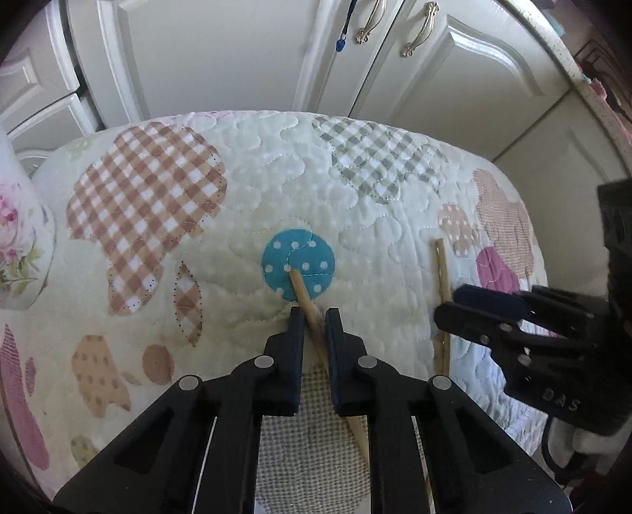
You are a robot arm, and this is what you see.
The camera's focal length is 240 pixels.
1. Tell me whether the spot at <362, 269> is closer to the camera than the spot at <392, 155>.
yes
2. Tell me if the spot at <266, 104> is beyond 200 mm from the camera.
yes
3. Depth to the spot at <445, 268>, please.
approximately 159 mm
